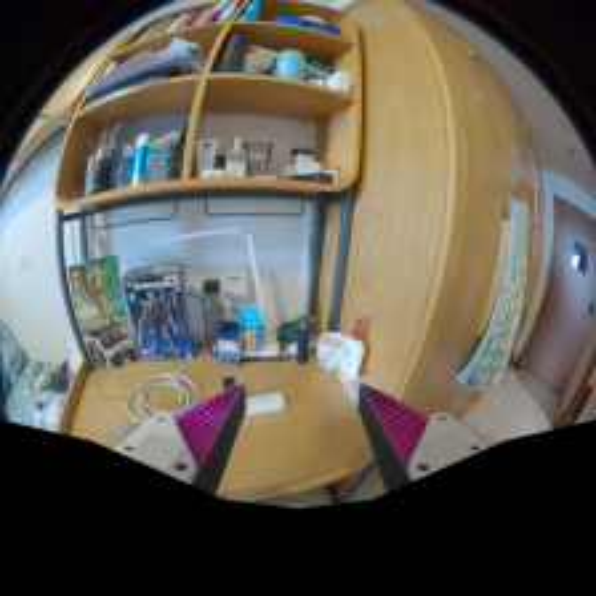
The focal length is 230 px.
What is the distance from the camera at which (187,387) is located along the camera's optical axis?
0.584 meters

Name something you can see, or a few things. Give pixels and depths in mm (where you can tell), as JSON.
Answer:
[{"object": "wooden desk", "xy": [294, 453], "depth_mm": 428}, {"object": "small flat white block", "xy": [262, 405], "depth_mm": 530}, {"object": "coiled white cable", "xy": [166, 395]}]

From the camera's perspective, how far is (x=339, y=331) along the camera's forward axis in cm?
79.4

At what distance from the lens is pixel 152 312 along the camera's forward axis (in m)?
0.592

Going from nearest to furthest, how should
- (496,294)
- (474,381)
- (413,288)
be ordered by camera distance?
1. (413,288)
2. (496,294)
3. (474,381)

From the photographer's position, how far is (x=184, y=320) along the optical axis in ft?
2.101

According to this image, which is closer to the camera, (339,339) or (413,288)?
(413,288)

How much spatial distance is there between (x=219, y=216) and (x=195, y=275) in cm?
22.4

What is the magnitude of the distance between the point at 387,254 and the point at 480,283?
28.2 cm

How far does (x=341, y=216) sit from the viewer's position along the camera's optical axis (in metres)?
0.647

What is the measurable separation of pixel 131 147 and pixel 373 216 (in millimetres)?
671

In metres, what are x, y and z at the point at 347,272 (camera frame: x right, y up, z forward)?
(0.151, 0.077, 0.714)

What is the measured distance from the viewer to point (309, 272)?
35.44 inches

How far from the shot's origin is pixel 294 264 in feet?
2.940

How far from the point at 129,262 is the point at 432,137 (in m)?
0.956

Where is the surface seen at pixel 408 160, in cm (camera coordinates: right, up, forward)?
(23.8, 29.6, 39.9)

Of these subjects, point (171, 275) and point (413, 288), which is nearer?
point (413, 288)

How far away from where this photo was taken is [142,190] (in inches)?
15.39
